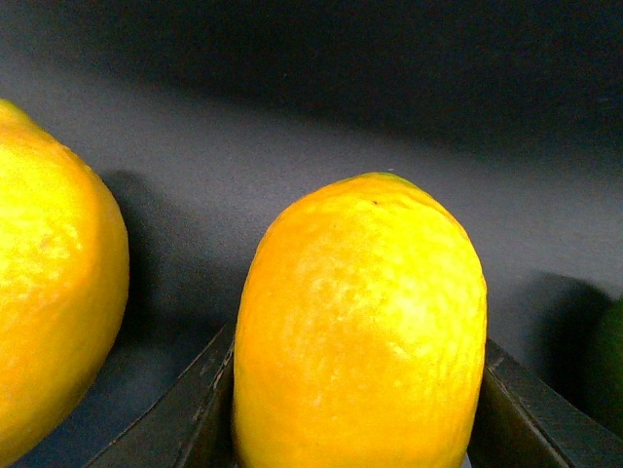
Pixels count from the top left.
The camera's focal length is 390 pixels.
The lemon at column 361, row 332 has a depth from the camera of 2.4 in.
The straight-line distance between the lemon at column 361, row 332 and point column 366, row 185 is 1.1 in.
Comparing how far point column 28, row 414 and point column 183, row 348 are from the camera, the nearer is point column 28, row 414.
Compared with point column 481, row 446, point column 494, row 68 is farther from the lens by 2.3 in.
